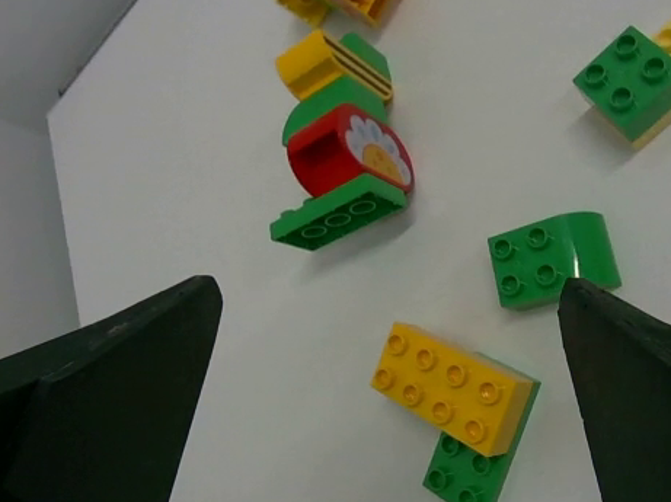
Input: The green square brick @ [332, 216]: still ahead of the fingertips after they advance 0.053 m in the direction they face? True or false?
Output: True.
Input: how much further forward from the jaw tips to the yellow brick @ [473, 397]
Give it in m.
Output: 0.009 m.
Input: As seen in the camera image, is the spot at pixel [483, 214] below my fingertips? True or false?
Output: False.
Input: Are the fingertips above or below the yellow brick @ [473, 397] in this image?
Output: Above.
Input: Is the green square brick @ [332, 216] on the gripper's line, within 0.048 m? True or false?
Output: False.
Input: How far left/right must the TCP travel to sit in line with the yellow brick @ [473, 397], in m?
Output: Right by 0.032 m.
